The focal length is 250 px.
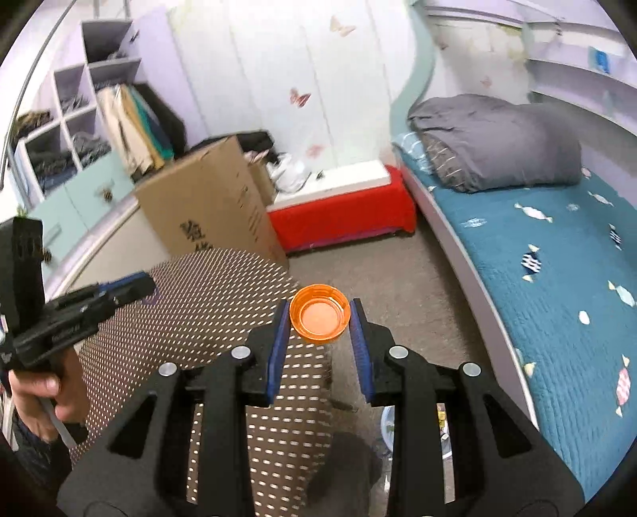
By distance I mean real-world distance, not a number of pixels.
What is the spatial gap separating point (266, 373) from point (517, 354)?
0.586 m

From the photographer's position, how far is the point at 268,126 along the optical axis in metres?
1.359

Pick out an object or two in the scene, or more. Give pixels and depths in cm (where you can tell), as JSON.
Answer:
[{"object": "pale basin", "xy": [388, 426]}, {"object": "blue cover", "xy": [557, 278]}, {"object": "red bench", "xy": [342, 215], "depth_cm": 131.8}, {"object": "orange bottle cap", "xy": [319, 313], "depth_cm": 12.2}]

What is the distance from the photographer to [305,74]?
3.806ft

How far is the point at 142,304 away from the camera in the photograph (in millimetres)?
389

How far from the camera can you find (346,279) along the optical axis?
128.5cm

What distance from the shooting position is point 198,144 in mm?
1235

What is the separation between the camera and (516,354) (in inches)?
14.76

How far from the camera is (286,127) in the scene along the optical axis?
1.368m

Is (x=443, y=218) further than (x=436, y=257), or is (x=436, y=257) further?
(x=436, y=257)

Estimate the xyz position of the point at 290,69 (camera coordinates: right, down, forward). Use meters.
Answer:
(-0.172, -1.014, 1.141)

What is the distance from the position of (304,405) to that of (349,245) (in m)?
1.328

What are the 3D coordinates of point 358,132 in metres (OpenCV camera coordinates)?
(0.236, -0.689, 1.376)

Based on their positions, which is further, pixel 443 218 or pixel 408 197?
pixel 408 197

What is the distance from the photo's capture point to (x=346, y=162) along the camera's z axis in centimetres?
149.8

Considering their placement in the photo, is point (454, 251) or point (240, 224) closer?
point (454, 251)

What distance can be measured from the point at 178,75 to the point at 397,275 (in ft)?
5.776

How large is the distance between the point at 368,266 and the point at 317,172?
0.683m
